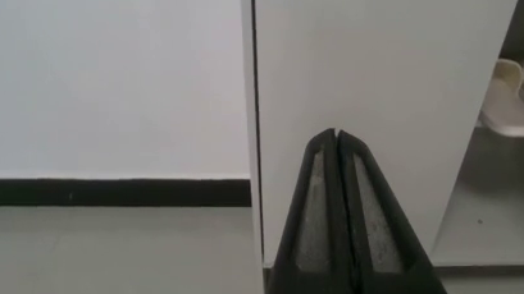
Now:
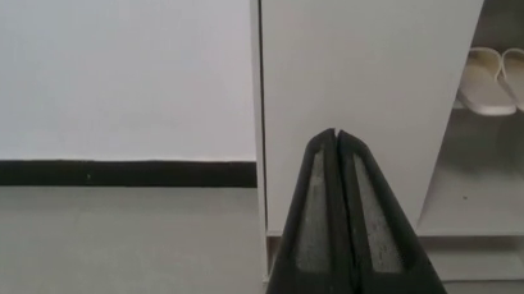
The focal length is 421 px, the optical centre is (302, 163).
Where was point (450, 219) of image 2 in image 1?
[465, 246]
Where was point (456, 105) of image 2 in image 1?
[474, 124]
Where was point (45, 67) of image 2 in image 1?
[19, 79]
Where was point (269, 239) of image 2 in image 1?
[265, 272]
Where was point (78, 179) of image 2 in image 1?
[60, 199]
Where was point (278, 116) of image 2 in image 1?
[274, 142]
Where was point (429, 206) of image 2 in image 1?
[444, 231]
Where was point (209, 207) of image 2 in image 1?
[201, 229]
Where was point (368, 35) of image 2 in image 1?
[378, 49]
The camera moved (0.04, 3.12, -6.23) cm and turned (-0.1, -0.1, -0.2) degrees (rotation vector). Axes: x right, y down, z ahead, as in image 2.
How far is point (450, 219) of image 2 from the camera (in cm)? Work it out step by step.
In image 1: (465, 246)
Lens distortion: small
Without the rotation = (465, 246) rotated by (0.1, 0.1, 0.2) degrees = (465, 246)
Disparity in y = 246 - 219 = 27 px
Pixels from centre = 246 - 163 = 83 px
Depth = (focal length × move down - pixels from centre × move ahead) / disparity = (421 × 3.12 - 83 × (-6.23)) / 27 = (1313.52 - (-517.09)) / 27 = 1830.61 / 27 = 67.8 cm
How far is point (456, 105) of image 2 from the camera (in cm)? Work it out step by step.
In image 1: (474, 124)
Lens distortion: small
Without the rotation = (474, 124) rotated by (0.1, 0.1, 0.2) degrees = (475, 124)
Disparity in x = 475 - 456 = 19 px
Pixels from centre = 475 - 302 = 173 px
Depth = (focal length × move right - pixels from centre × move ahead) / disparity = (421 × 0.04 - 173 × (-6.23)) / 19 = (16.84 - (-1077.79)) / 19 = 1094.63 / 19 = 57.6 cm
